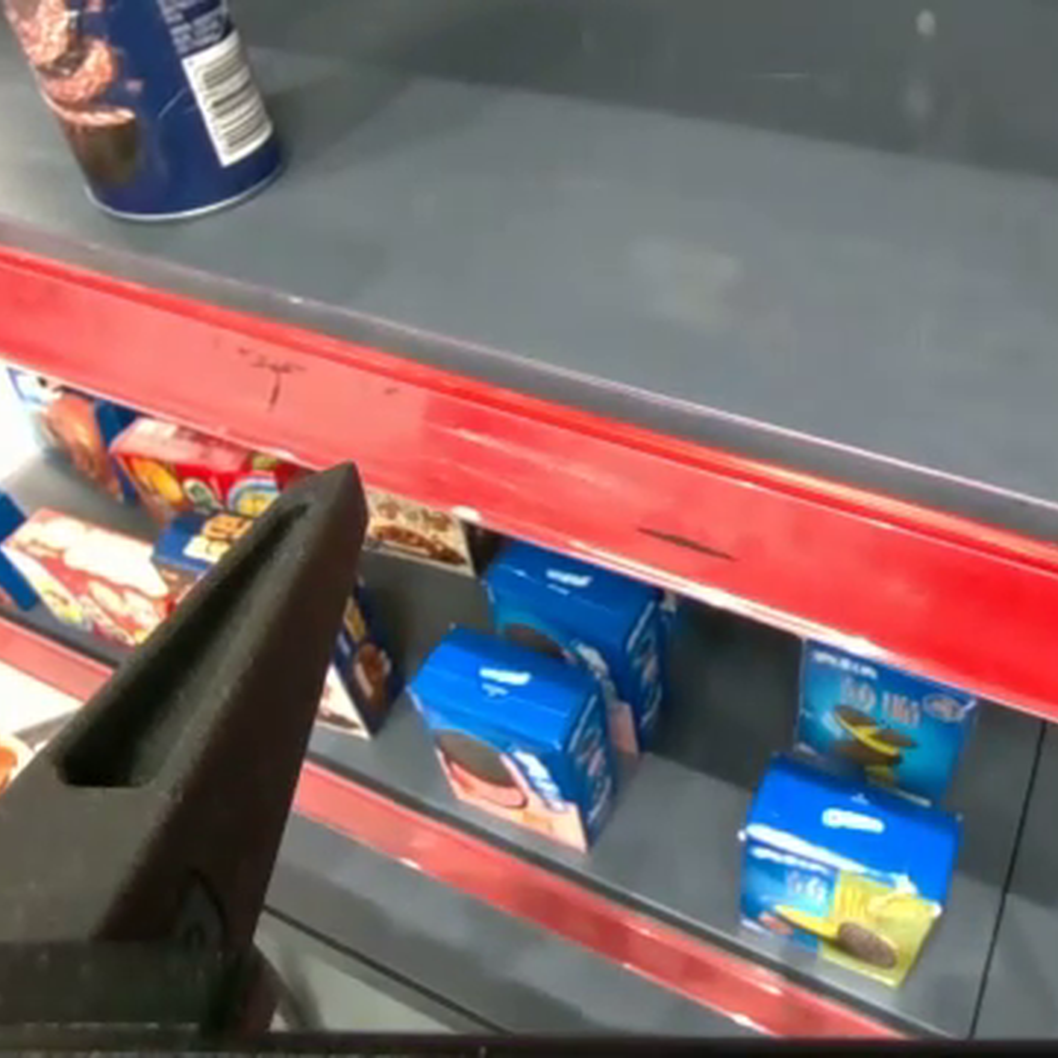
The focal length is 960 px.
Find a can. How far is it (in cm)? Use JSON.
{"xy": [148, 107], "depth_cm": 29.6}
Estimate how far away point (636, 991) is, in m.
0.617
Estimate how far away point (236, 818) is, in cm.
8.4
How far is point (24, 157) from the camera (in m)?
0.352
